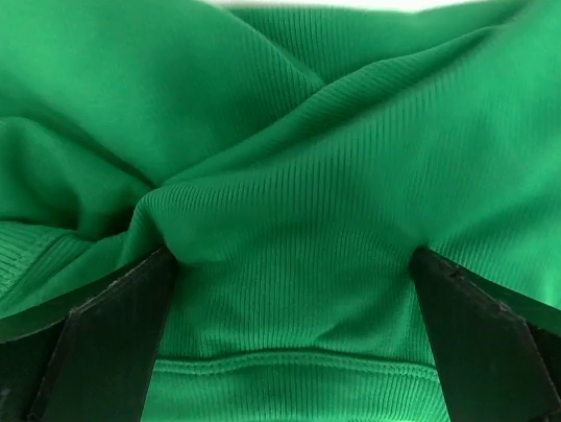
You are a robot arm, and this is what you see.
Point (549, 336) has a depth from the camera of 0.07 meters.
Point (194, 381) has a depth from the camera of 0.13 meters.
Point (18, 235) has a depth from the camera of 0.13 meters.
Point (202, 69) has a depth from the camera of 0.13 meters.
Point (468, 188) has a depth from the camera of 0.12 meters.
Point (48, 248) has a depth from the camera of 0.13 meters.
